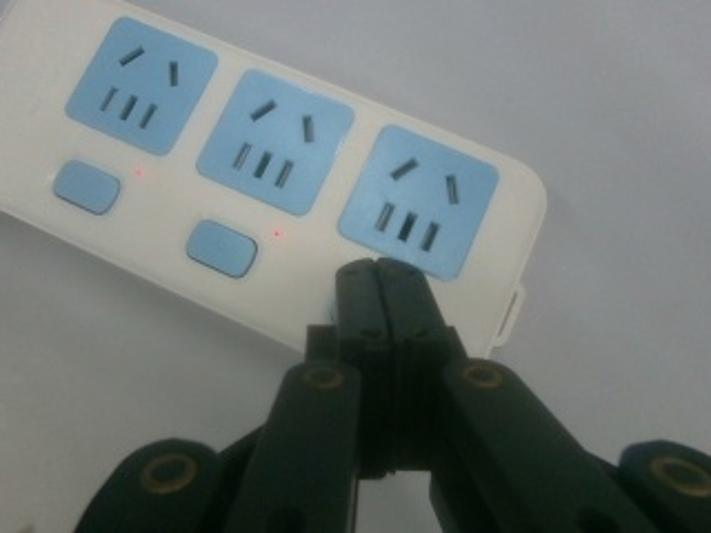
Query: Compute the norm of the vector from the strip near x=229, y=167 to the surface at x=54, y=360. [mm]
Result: 87 millimeters
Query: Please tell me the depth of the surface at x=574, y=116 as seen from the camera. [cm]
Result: 16.7 centimeters
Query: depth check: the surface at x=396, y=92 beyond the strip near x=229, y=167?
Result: Yes
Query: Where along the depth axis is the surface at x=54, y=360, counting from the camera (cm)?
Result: 15.0 centimeters
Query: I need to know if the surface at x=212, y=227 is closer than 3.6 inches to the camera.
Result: No
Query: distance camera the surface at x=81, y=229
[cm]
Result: 12.8 centimeters
